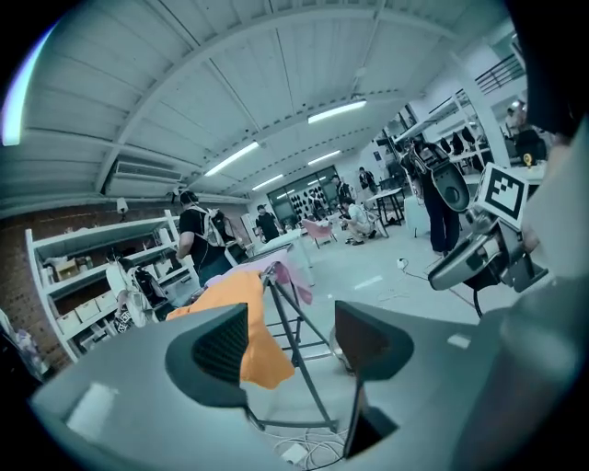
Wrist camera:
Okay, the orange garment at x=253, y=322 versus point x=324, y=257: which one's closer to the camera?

Comparing the orange garment at x=253, y=322 and point x=324, y=257, the smaller distance from the camera belongs to the orange garment at x=253, y=322.

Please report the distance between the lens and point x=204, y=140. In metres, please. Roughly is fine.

Along the camera's viewing axis, point x=204, y=140 is 1.9 m out.

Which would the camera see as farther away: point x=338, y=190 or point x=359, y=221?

Between point x=338, y=190 and point x=359, y=221, the object deeper in the scene is point x=338, y=190.

